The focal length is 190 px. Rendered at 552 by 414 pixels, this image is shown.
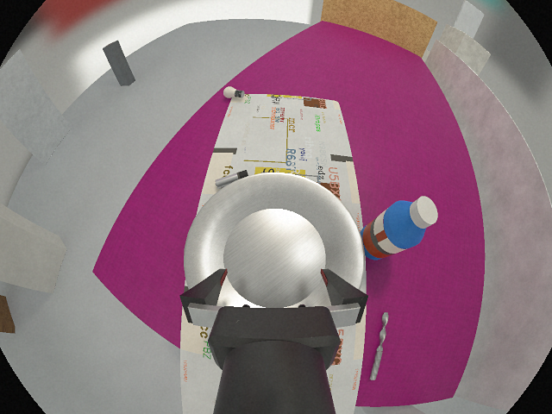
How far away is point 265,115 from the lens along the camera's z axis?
0.357 m

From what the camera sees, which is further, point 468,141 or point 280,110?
point 468,141

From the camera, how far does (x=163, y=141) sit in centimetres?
116.1

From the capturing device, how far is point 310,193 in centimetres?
26.8

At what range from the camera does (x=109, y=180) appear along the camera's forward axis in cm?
102.8

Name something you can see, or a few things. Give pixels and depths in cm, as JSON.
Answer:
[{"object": "bottle", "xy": [398, 228], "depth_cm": 17.0}, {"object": "bulb", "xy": [233, 92], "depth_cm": 36.2}, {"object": "battery", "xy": [230, 178], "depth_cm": 27.6}, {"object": "plate", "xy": [273, 242], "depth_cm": 24.9}]

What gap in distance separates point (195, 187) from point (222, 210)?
73mm

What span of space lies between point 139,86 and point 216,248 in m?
2.541

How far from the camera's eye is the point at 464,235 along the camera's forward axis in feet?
0.852

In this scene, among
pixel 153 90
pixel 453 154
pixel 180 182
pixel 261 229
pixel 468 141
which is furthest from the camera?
pixel 153 90

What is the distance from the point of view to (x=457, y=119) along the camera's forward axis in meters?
0.484

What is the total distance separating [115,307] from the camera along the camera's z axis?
0.700 meters

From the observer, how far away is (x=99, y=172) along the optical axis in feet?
3.482

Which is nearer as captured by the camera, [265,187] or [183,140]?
[265,187]

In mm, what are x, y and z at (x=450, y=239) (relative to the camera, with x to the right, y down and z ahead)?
(334, 62, 257)

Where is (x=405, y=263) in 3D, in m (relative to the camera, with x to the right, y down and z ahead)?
(0.201, 0.087, 0.242)

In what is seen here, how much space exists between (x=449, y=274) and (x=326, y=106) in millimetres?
424

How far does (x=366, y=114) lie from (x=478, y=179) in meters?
0.435
